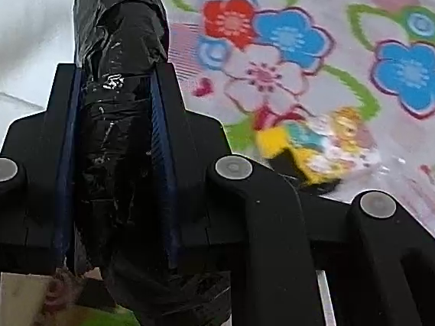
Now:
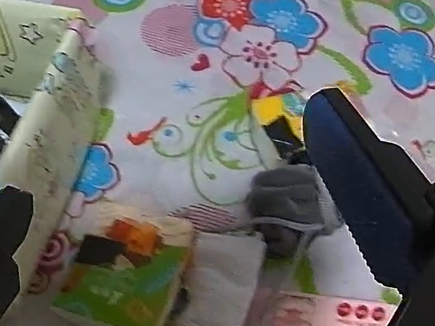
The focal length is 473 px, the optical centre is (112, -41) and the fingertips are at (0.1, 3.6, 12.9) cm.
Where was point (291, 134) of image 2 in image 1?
[296, 168]
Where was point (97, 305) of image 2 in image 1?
out of view
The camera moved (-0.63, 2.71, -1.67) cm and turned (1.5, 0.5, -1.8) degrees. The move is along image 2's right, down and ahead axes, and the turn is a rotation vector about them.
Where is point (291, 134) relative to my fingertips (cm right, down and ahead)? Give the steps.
Same point in image 1: (296, 168)
Lens distortion: too large to triangulate
Depth ≈ 26.4 cm
Right of the camera ≈ 11.2 cm
Down from the camera ≈ 10.9 cm
Offset = (right, down, depth) − fingertips = (11.2, 10.9, 26.4) − (0.1, 3.6, 12.9) = (11.1, 7.3, 13.5) cm
Between the fingers? no
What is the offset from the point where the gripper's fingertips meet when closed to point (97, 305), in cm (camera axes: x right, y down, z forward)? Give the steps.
Same point in image 1: out of view, so can't triangulate
Depth ≈ 18.4 cm
Right of the camera ≈ -0.7 cm
Down from the camera ≈ 16.8 cm
Offset = (right, down, depth) − fingertips = (-0.7, 16.8, 18.4) − (0.1, 3.6, 12.9) = (-0.8, 13.2, 5.5) cm
Between the fingers? no
